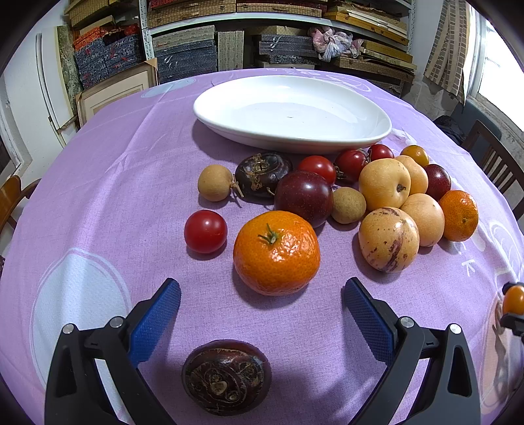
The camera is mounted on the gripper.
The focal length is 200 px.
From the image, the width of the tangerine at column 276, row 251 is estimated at 4.3 cm.
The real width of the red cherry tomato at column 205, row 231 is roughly 2.7 cm.
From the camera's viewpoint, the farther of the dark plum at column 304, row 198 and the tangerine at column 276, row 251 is the dark plum.
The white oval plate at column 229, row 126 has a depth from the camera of 15.9 cm.
